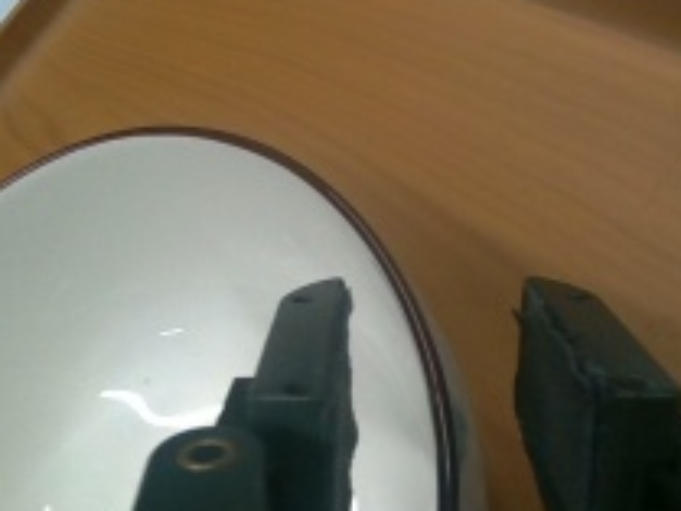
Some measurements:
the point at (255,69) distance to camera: 208 millimetres
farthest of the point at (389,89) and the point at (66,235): the point at (389,89)
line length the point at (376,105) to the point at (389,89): 5 millimetres
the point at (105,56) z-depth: 240 millimetres
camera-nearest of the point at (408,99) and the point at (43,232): the point at (43,232)
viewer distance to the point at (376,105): 184 millimetres
